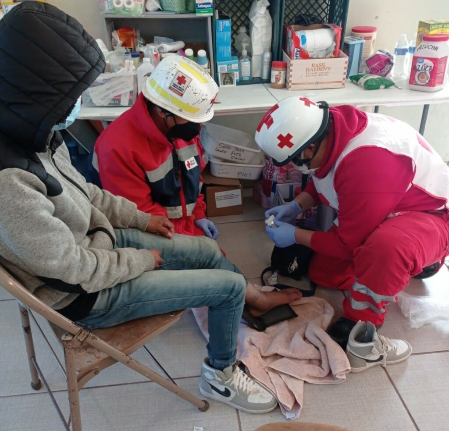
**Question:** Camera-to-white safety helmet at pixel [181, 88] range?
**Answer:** 7.5ft

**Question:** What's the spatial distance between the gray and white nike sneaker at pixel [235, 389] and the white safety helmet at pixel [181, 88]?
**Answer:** 3.7ft

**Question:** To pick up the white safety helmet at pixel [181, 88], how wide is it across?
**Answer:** 0.7ft

